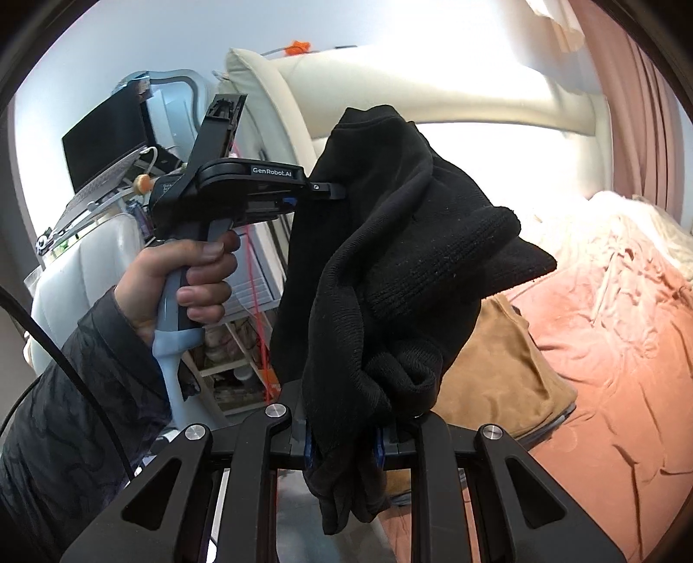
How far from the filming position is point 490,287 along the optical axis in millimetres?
81

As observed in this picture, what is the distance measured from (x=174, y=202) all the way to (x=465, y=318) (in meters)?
0.170

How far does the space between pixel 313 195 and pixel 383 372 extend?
0.424 ft

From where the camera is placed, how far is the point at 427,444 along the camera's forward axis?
0.061 meters

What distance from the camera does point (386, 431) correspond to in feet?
0.232

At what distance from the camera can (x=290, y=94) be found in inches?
16.99

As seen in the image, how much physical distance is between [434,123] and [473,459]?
2.156 feet

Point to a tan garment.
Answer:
(502, 367)

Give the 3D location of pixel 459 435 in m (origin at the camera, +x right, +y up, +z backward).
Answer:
(0.035, -0.042, -0.068)

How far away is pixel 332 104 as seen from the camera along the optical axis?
46.3cm

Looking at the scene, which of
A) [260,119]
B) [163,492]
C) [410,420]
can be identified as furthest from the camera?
[260,119]

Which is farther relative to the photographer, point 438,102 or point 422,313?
point 438,102

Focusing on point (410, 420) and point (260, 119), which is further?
point (260, 119)

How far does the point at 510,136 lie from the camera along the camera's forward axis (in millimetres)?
533

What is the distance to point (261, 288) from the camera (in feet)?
1.672

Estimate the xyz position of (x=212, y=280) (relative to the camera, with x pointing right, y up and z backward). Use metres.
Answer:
(-0.090, 0.009, -0.175)

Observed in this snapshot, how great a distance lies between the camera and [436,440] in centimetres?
6.2

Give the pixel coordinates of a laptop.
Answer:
(108, 138)
